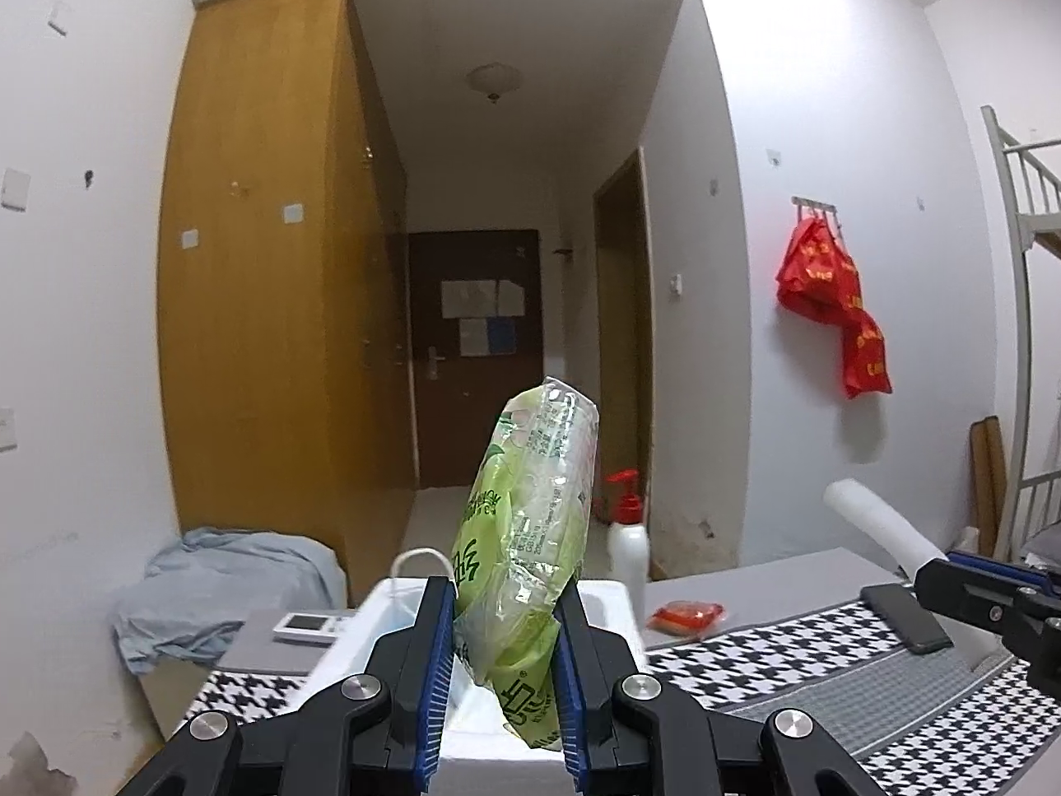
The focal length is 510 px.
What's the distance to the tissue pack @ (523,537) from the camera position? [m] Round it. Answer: roughly 0.11 m
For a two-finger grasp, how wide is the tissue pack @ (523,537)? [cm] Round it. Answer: roughly 3 cm
